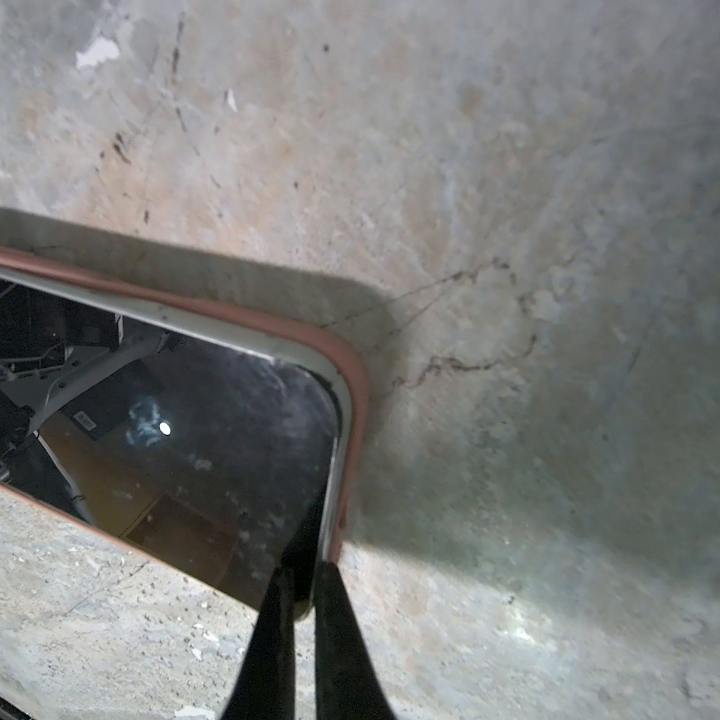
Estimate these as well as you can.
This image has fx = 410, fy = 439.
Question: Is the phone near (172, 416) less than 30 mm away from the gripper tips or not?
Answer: No

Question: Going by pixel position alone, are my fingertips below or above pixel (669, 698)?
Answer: Above

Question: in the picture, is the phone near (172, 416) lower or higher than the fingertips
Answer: Higher

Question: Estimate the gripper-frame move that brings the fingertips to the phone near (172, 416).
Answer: 30 mm left; 31 mm up; 19 mm forward

